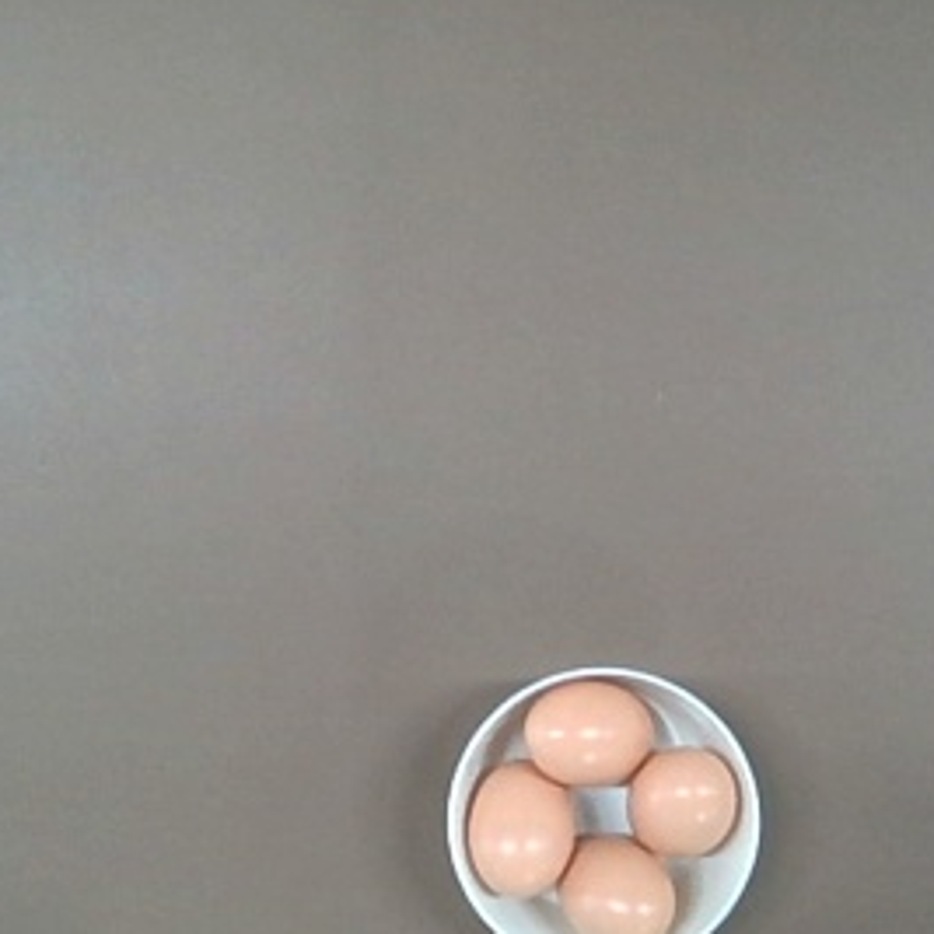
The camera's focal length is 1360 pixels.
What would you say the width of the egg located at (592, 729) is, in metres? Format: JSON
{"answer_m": 0.049}
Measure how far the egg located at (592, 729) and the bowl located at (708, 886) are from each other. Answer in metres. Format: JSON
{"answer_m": 0.079}
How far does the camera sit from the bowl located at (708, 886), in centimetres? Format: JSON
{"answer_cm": 52.9}
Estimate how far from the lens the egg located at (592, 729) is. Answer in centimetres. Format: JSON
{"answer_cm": 52.0}
